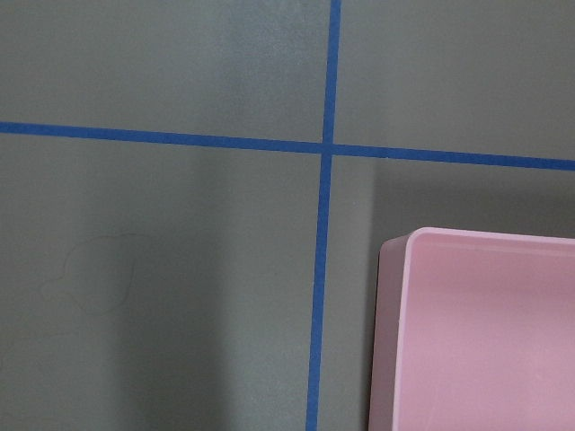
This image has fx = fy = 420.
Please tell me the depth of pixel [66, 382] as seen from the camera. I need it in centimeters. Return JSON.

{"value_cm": 36.7}

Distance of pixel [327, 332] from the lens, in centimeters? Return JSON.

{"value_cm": 37.9}

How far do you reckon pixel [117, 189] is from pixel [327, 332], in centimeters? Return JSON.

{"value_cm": 23.1}

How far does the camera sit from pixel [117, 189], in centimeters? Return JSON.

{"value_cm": 37.7}

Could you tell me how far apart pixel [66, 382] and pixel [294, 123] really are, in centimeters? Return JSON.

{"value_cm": 31.0}

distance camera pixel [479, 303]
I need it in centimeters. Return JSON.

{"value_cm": 38.4}

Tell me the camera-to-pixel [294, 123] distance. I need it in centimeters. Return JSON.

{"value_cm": 38.7}

